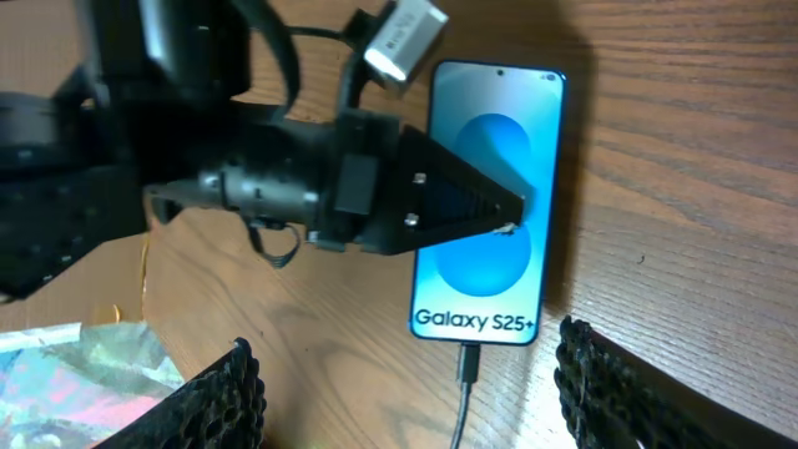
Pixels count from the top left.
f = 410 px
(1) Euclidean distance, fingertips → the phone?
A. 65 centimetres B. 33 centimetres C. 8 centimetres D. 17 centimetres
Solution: D. 17 centimetres
